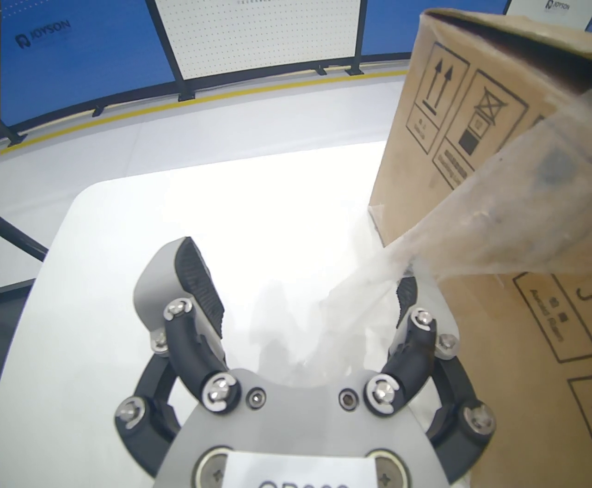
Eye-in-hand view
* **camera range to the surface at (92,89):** 150.2 cm
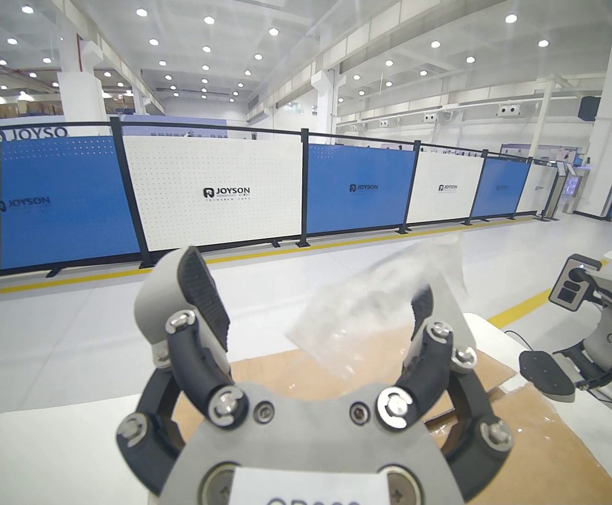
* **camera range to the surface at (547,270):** 218.5 cm
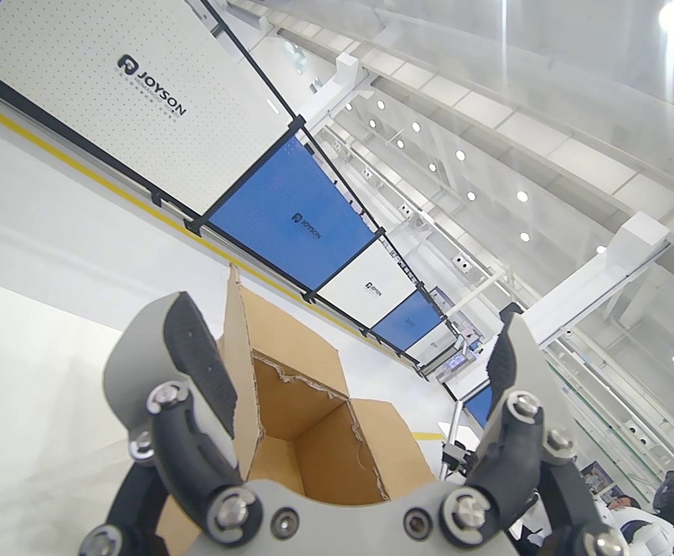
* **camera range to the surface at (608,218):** 706.0 cm
